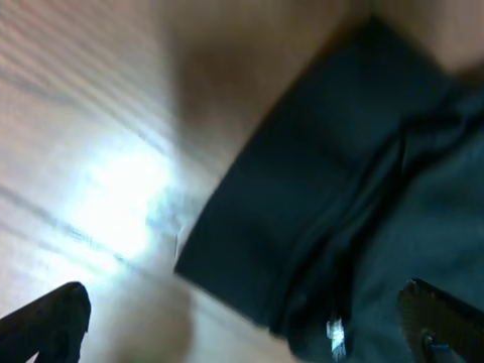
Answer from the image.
**Question:** Find the distance between the black garment near (390,185) and the camera. I need it in meters. Tell me briefly.
**Answer:** 0.193 m.

**Question:** Work out how far left or right the black garment near (390,185) is from the claw. I need it in meters. Tell me briefly.
**Answer:** Probably 0.087 m to the right.

